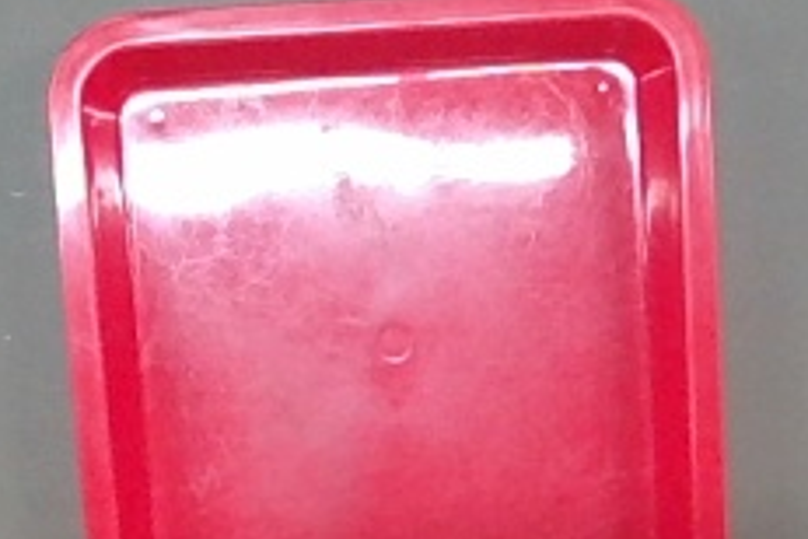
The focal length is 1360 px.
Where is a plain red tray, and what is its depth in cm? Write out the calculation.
Position in the image: (393, 239)
Edges: (79, 423), (718, 381)
Size in the image = sqrt((718 - 79)^2 + (423 - 381)^2) = 640 px
Real size ≈ 26.2 cm
Distance = focal length * real size / size in the image = 1360 * 26.2 / 640 = 55.7 cm
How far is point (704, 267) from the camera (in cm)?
54.8
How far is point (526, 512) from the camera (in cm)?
59.0
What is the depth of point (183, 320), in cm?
57.8
